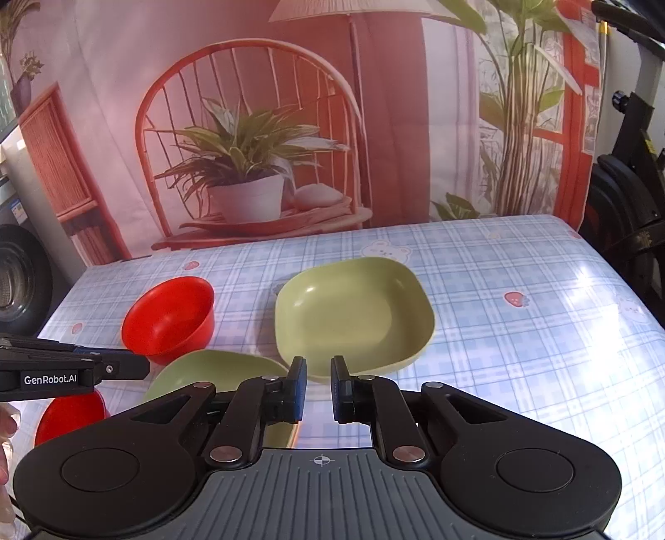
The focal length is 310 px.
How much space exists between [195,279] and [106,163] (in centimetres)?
39.4

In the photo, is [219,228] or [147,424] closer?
[147,424]

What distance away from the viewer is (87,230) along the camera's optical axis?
1.886ft

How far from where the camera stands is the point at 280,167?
500mm

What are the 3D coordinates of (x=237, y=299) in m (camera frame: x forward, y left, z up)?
(0.379, 0.101, -0.011)

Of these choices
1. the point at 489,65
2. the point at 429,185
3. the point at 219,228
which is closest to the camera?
the point at 489,65

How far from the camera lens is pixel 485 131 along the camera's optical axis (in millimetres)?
430

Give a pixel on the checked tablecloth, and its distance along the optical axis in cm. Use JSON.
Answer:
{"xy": [520, 353], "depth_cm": 24.7}

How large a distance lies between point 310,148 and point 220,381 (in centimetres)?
38.8

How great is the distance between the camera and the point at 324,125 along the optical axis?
450mm

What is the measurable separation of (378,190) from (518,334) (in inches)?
14.41

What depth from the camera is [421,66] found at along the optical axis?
0.37 meters

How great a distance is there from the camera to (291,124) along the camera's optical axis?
1.468 ft

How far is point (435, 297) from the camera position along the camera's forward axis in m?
0.32

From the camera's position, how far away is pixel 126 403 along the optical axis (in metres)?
0.28

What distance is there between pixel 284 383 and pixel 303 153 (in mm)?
462

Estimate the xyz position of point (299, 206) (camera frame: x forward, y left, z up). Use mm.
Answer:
(552, 33, 152)

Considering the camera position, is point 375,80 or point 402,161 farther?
point 402,161
